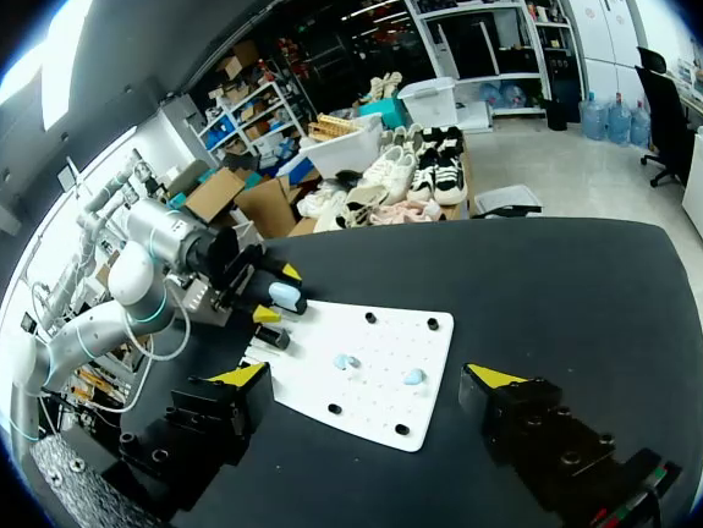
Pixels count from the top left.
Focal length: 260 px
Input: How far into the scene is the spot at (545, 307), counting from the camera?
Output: That's 22.8 centimetres.
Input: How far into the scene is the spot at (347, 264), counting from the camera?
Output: That's 42.7 centimetres.
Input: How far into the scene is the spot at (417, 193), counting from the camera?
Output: That's 84.0 centimetres.
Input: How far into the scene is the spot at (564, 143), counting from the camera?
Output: That's 156.6 centimetres.
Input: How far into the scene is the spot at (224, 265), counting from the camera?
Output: That's 36.2 centimetres.
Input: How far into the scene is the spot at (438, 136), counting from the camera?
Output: That's 102.7 centimetres.
